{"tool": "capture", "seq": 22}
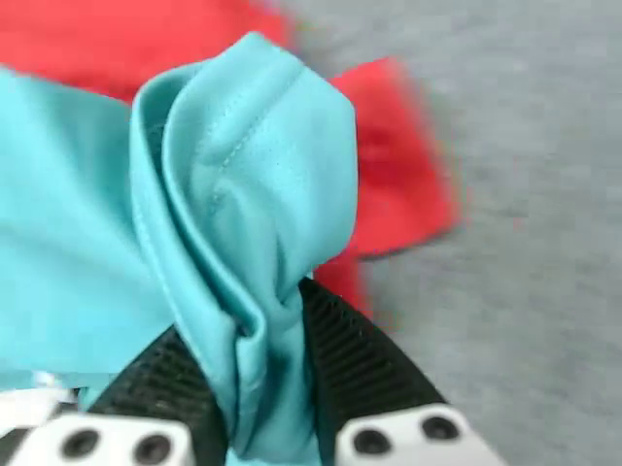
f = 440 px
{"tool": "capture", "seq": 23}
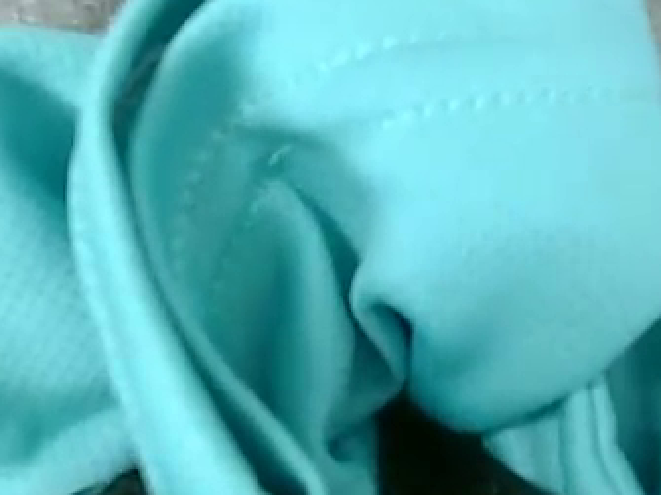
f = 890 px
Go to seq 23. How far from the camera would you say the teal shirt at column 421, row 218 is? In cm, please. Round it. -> 11
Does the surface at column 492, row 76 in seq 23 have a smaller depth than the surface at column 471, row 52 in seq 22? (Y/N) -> Y
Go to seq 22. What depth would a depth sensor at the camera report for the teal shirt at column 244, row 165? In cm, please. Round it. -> 11
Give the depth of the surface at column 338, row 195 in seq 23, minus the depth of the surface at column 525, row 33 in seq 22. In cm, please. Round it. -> -15
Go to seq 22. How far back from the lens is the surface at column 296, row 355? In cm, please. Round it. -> 11
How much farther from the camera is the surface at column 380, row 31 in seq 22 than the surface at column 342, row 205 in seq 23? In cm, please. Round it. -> 15
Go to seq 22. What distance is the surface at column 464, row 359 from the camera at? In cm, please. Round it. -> 25
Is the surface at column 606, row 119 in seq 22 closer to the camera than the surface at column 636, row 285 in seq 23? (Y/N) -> N
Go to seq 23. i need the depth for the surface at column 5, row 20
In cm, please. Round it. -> 14
